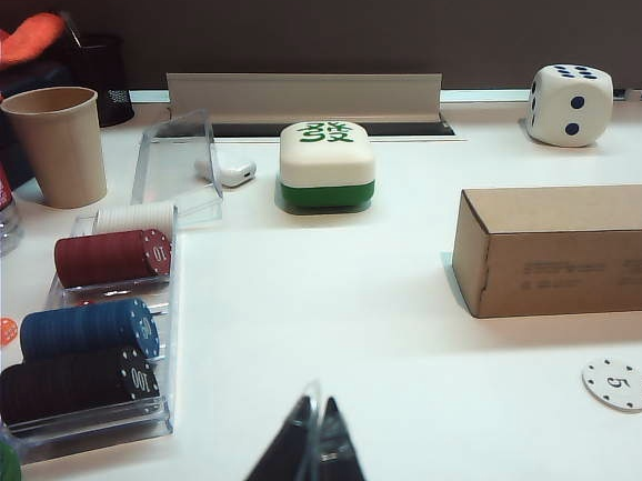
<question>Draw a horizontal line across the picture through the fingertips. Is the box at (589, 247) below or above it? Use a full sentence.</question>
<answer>The box at (589, 247) appears above the fingertips in the picture.</answer>
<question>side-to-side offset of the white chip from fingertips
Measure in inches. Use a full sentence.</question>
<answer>The off-center distance of the white chip from the gripper centerline is 6.1 inches right.</answer>
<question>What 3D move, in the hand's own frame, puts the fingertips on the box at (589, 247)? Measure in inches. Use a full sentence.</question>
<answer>The hand-frame displacement from the fingertips to the box at (589, 247) is 6.0 inches right, 3.8 inches down and 8.3 inches forward.</answer>
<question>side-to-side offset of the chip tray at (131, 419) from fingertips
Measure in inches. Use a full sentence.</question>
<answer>The off-center distance of the chip tray from the gripper centerline is 4.2 inches left.</answer>
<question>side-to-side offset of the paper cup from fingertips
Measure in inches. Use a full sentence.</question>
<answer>The off-center distance of the paper cup from the gripper centerline is 9.9 inches left.</answer>
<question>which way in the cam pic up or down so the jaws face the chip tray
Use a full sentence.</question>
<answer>In this camera frame, the fingers aim at the chip tray once they move down.</answer>
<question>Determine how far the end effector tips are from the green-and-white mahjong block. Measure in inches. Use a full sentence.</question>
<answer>Distance from the claw tips to the green-and-white mahjong block is estimated at 13.8 inches.</answer>
